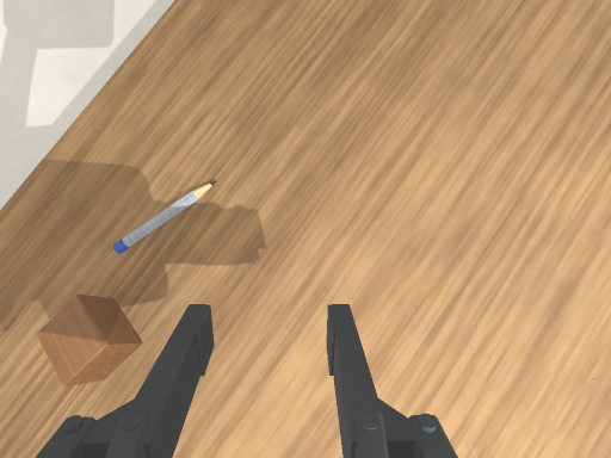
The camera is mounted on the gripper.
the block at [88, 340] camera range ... 242 millimeters.
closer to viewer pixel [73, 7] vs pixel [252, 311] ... Pixel [252, 311].
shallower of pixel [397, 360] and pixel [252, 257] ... Pixel [397, 360].
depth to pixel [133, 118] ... 335 millimeters.
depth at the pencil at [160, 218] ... 289 millimeters.
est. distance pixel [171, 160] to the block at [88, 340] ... 155 millimeters.
